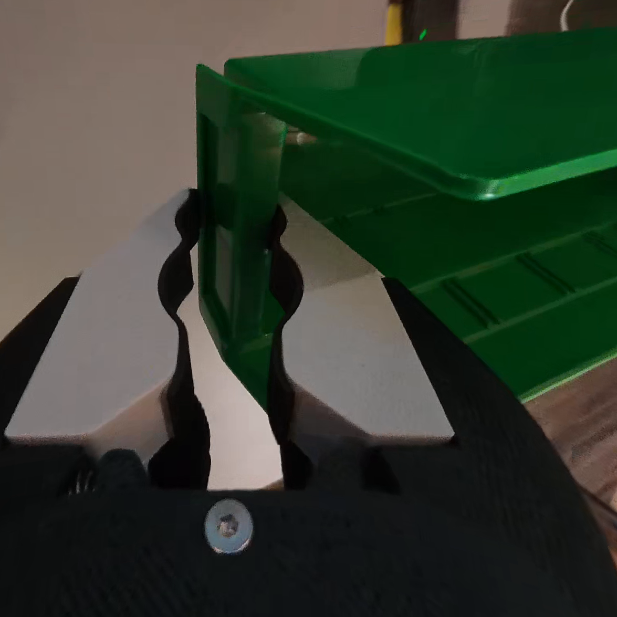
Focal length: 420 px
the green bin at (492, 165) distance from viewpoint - 8 cm
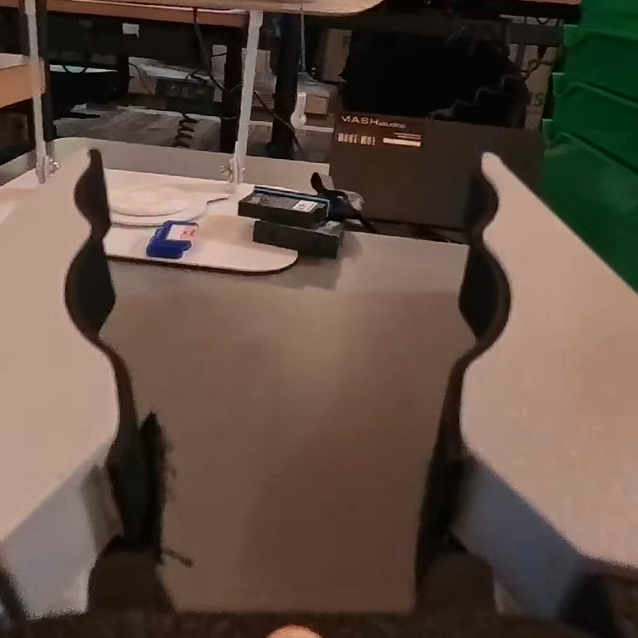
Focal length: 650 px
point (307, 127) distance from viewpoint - 375 cm
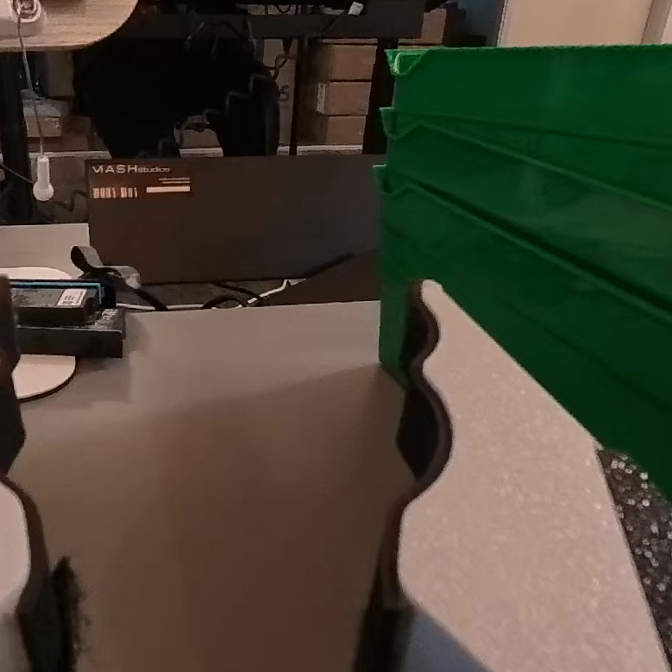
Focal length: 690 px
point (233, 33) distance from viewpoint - 153 cm
